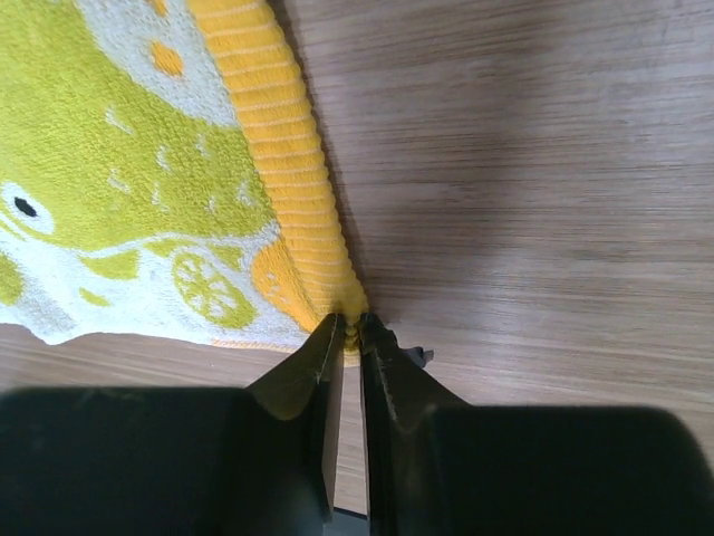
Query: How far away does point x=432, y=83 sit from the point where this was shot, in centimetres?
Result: About 9.1 cm.
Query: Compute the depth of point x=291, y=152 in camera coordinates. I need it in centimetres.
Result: Its depth is about 11.1 cm.
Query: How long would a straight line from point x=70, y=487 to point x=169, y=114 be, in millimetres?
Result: Around 106 mm, point to point.
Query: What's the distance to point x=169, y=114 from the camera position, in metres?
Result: Maybe 0.115 m.
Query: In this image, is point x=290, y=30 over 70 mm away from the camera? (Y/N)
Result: Y
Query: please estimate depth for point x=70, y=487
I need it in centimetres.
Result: The depth is 3.0 cm.
